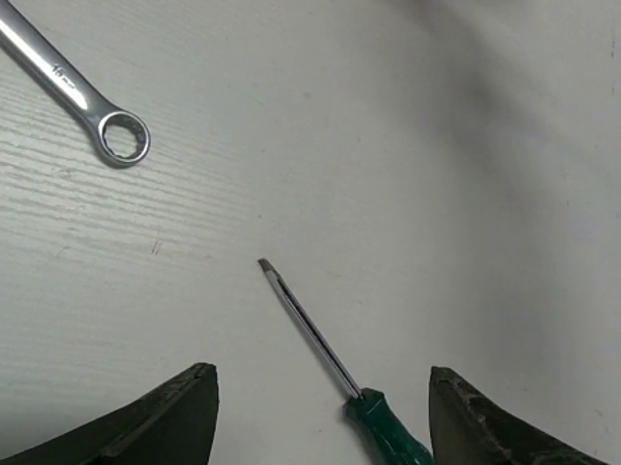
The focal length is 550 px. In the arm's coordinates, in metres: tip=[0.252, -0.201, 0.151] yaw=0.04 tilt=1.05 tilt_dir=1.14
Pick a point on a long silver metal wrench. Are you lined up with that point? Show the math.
Long silver metal wrench: pixel (76, 98)
Going straight down, the gripper lands at: (151, 350)
Gap right in the image: about -0.035 m
Gap up in the image: about 0.109 m
Image right, in the arm's axes = (cos(yaw), sin(yaw)) = (cos(0.04), sin(0.04)) = (0.999, 0.040)
Image up, in the arm's axes = (-sin(yaw), cos(yaw)) = (-0.040, 0.999)
Move = gap right * image right + gap up * image up = -0.035 * (0.999, 0.040) + 0.109 * (-0.040, 0.999) = (-0.039, 0.107) m
New position = tip + move = (0.252, -0.201) + (-0.039, 0.107) = (0.213, -0.094) m
Length of the move = sqrt((-0.039)^2 + 0.107^2) = 0.114 m
Lined up (within 0.02 m)? 0.114 >= 0.02, so no
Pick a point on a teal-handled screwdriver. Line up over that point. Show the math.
Teal-handled screwdriver: pixel (408, 461)
Going straight down, the gripper lands at: (151, 350)
Gap right in the image: about 0.146 m
Gap up in the image: about -0.071 m
Image right, in the arm's axes = (cos(yaw), sin(yaw)) = (cos(0.04), sin(0.04)) = (0.999, 0.040)
Image up, in the arm's axes = (-sin(yaw), cos(yaw)) = (-0.040, 0.999)
Move = gap right * image right + gap up * image up = 0.146 * (0.999, 0.040) + (-0.071) * (-0.040, 0.999) = (0.149, -0.065) m
New position = tip + move = (0.252, -0.201) + (0.149, -0.065) = (0.401, -0.266) m
Length of the move = sqrt(0.149^2 + (-0.065)^2) = 0.163 m
Lined up before moving (within 0.02 m)? 0.163 >= 0.02, so no
